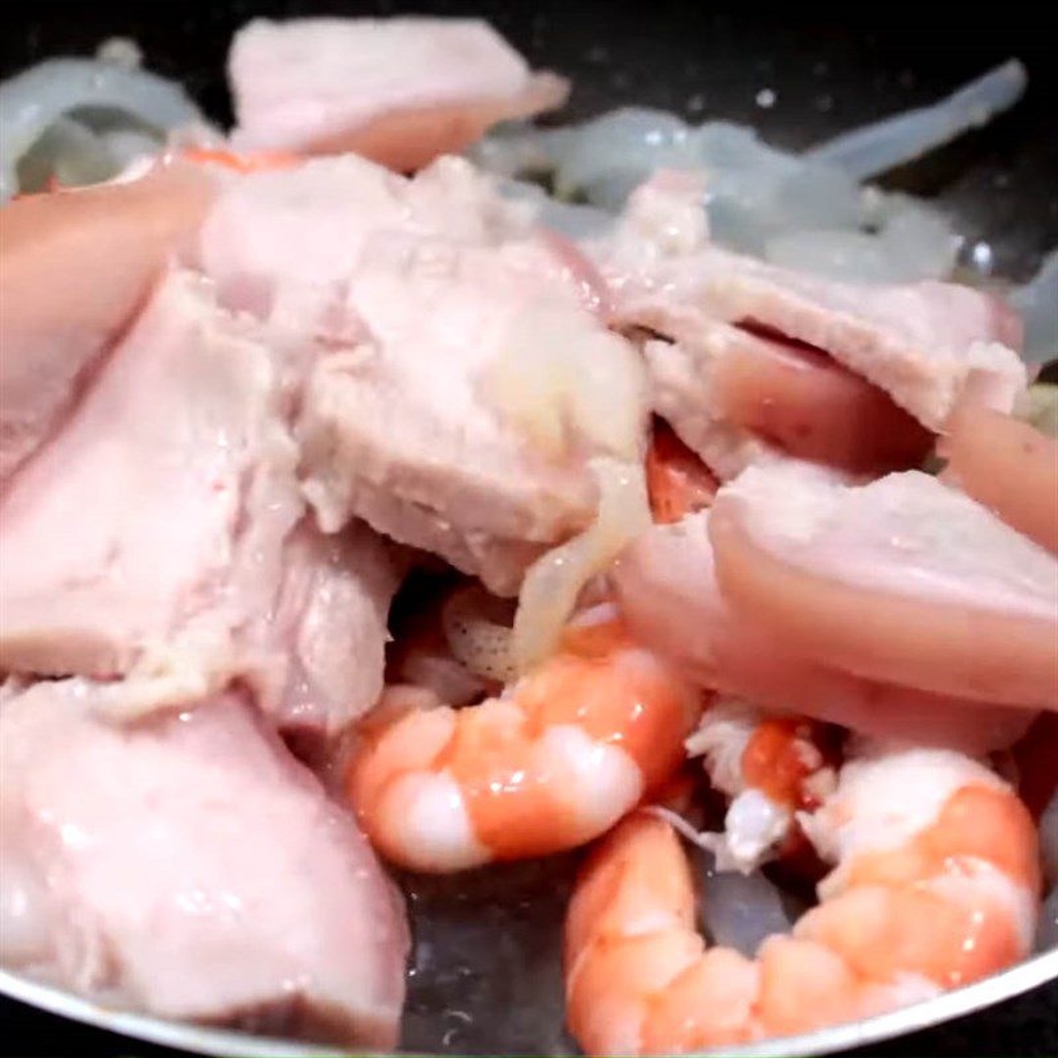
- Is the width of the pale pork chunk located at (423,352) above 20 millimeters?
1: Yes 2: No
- 1: Yes
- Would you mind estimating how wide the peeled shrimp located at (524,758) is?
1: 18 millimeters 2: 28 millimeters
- 1: 18 millimeters
